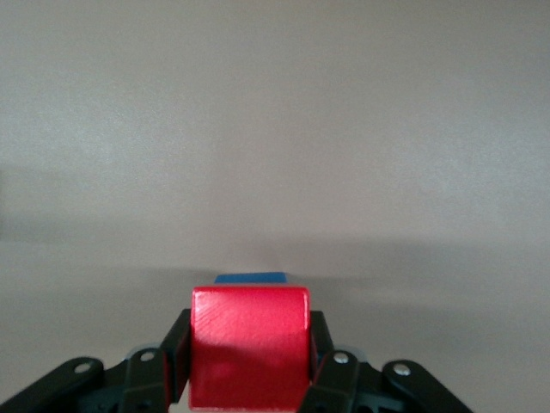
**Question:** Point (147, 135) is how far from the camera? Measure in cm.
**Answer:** 23.6cm

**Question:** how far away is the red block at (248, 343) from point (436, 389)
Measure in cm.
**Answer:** 7.2cm

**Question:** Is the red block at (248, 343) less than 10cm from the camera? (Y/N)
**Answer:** N

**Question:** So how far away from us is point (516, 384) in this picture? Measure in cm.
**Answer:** 25.6cm

